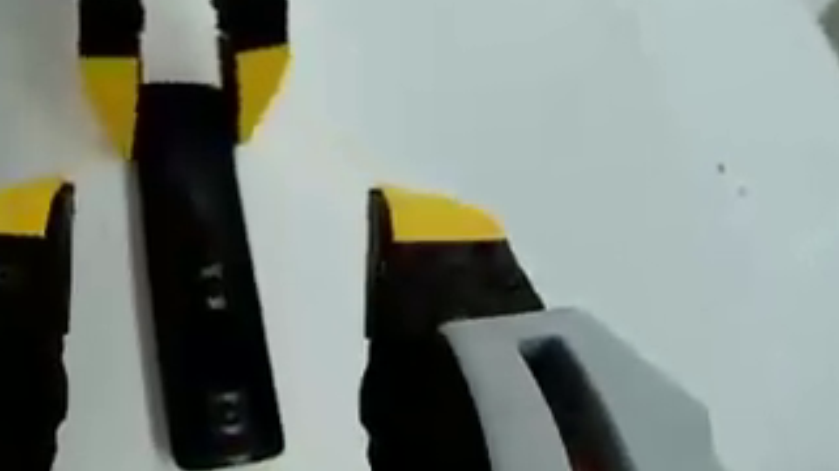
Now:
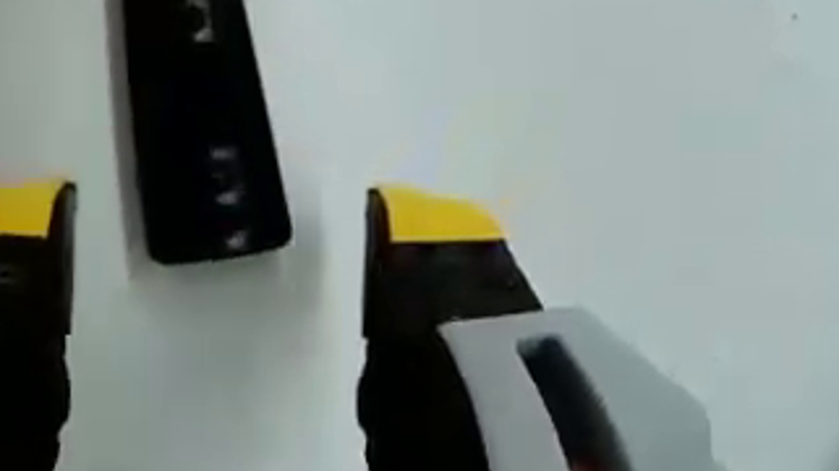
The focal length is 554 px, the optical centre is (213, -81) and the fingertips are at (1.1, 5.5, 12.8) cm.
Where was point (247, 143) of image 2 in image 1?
[254, 388]
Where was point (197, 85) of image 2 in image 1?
[210, 337]
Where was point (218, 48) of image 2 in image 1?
[230, 313]
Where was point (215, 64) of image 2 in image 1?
[227, 323]
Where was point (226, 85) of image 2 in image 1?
[235, 343]
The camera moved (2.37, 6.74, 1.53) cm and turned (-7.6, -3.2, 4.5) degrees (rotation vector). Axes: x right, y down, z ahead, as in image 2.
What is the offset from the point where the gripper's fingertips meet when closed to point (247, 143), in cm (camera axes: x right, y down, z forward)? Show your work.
Same point in image 1: (254, 388)
Lens distortion: too large to triangulate
Estimated depth ≈ 13.4 cm
Right of the camera ≈ 0.9 cm
Down from the camera ≈ 5.8 cm
From the fingertips = (right, down, depth) - fingertips = (0.9, 5.8, 13.4) - (1.1, 5.5, 12.8) = (-0.2, 0.3, 0.6) cm
Would the fingertips close on that exact spot? maybe
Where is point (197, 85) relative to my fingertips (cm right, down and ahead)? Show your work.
Same point in image 1: (210, 337)
Lens distortion: too large to triangulate
Estimated depth ≈ 14.4 cm
Right of the camera = (x - centre x) * depth / focal length = (197 - 213) * 14.4 / 554 = -0.4 cm
Down from the camera = (y - centre y) * depth / focal length = (85 - (-81)) * 14.4 / 554 = 4.3 cm
From the fingertips = (right, down, depth) - fingertips = (-0.4, 4.3, 14.4) - (1.1, 5.5, 12.8) = (-1.5, -1.2, 1.6) cm
Would the fingertips close on that exact spot? no
